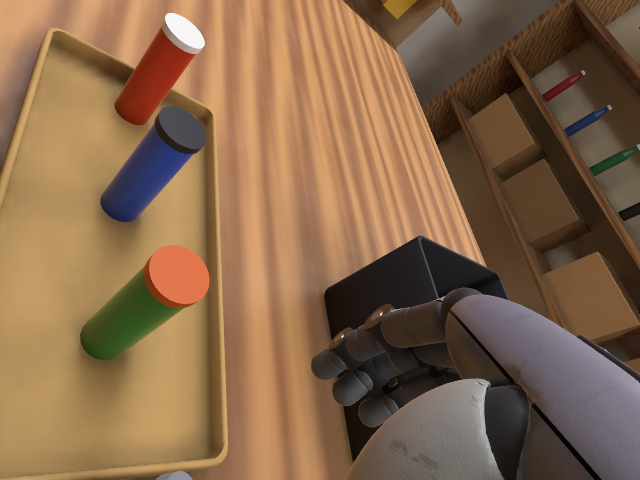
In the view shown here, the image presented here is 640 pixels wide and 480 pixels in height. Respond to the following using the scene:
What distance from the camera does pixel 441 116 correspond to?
3570mm

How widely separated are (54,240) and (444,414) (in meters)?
0.235

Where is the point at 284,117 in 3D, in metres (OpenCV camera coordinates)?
(-0.042, -0.146, 0.491)

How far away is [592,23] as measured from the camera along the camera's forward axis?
268.7 centimetres

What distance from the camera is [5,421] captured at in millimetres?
180

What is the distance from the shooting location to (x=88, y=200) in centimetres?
25.7

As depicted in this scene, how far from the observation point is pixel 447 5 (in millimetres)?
2467

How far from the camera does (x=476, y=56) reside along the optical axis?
3.910m

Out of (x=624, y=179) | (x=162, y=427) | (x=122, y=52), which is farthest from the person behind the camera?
(x=624, y=179)

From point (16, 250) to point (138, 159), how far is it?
78 millimetres

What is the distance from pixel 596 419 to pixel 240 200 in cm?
33.0

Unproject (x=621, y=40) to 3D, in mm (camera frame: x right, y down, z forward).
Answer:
(2155, -1426, 2941)

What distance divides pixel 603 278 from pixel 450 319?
8.955 ft

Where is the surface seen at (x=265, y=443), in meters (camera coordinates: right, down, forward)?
(-0.036, 0.133, 0.269)

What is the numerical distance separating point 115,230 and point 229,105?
212 mm

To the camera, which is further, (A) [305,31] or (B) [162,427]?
(A) [305,31]

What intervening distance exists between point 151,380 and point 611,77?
3669 millimetres

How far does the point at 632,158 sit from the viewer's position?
2698 millimetres

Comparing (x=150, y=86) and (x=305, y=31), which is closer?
(x=150, y=86)

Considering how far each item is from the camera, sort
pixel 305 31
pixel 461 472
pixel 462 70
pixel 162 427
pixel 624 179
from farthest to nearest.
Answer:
pixel 462 70 > pixel 624 179 > pixel 305 31 > pixel 162 427 > pixel 461 472

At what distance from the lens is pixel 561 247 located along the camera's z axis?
286.5 cm

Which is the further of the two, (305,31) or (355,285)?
(305,31)

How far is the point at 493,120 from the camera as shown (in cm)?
310.3
